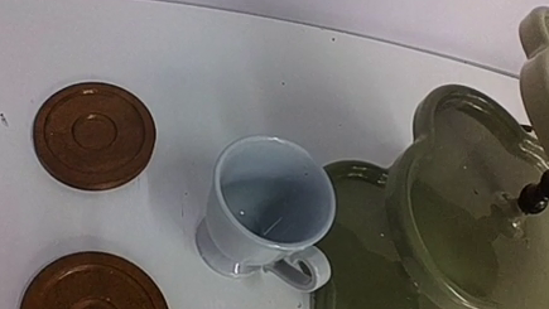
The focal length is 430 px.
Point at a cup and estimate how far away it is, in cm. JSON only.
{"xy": [273, 197], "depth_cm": 33.5}
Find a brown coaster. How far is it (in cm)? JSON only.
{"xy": [90, 303], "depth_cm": 27.5}
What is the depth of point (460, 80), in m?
0.67
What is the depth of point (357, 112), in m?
0.51
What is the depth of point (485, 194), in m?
0.30
